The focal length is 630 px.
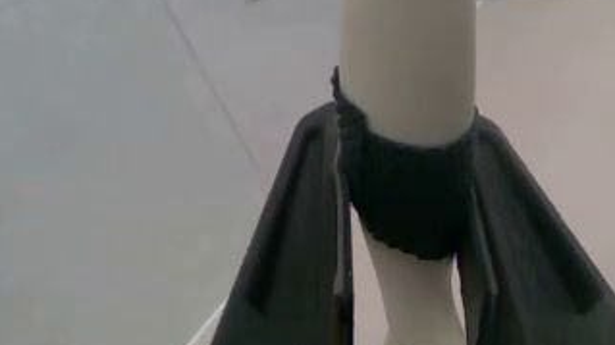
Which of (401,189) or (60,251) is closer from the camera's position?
(401,189)

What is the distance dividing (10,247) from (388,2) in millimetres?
540

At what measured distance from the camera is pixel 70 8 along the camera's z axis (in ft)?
1.859

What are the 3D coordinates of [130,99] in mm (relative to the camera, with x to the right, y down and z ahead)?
(-169, -71, 617)

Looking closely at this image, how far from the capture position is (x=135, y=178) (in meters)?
0.629

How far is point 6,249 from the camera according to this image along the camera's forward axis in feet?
1.782

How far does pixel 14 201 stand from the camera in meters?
0.544

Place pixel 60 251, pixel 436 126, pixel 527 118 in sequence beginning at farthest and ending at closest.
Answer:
1. pixel 527 118
2. pixel 60 251
3. pixel 436 126

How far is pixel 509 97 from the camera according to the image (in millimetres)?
870

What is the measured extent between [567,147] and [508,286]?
737 mm

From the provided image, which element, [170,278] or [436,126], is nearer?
[436,126]

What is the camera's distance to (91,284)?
0.603 m

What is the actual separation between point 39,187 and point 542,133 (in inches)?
22.88

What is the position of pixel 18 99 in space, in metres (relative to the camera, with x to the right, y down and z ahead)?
(-0.240, -0.061, 0.540)

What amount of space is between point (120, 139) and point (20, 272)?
0.147 m

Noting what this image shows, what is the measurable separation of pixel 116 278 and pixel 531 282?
23.33 inches

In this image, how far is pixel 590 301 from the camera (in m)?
0.071

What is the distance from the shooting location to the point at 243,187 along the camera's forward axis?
73.6 centimetres

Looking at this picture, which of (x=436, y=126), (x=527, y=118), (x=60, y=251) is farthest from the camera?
(x=527, y=118)

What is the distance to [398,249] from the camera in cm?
10.1

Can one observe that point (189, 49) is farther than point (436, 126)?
Yes

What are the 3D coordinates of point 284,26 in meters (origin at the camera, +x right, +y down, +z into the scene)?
(-0.026, -0.178, 0.767)

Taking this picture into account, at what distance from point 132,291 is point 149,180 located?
11.1cm
